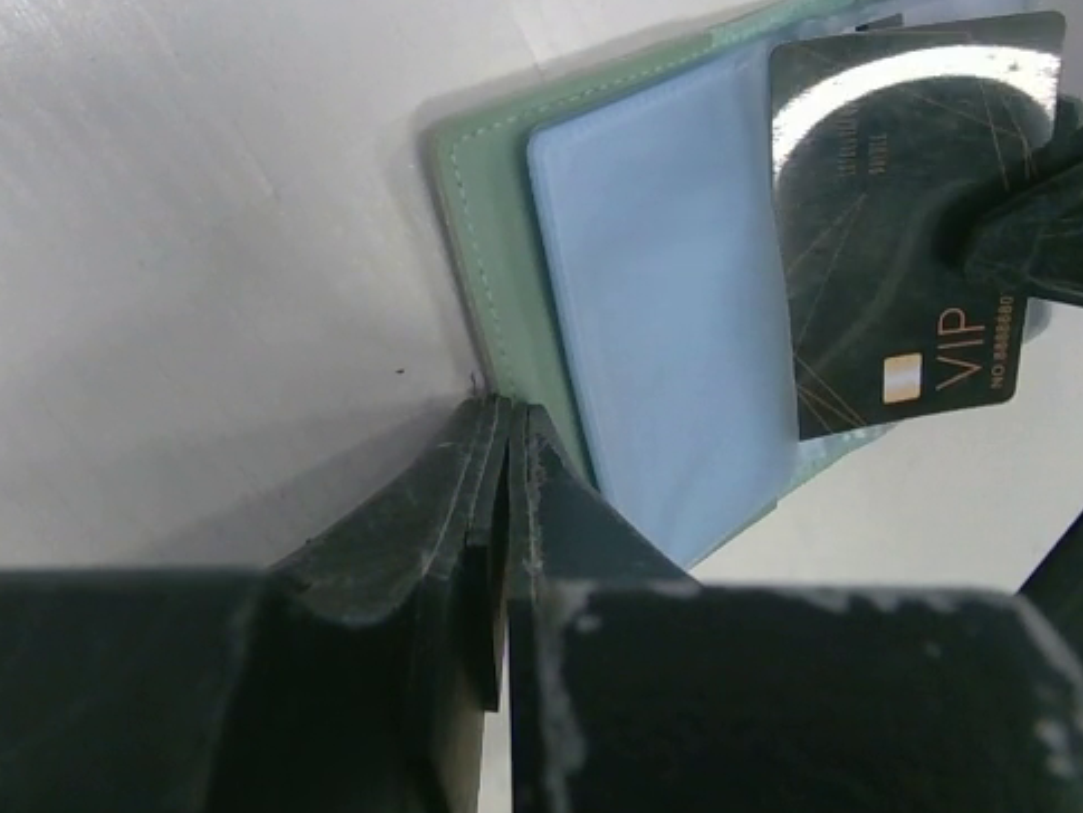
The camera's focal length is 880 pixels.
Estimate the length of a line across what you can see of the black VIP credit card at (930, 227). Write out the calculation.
Physical size ~ 8.1 cm
Endpoints: (910, 30), (950, 410)
Size in the image = sqrt((950 - 910)**2 + (410 - 30)**2) = 382 px
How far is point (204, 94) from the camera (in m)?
0.12
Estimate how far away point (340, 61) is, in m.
0.13
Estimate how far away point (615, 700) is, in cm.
3.1
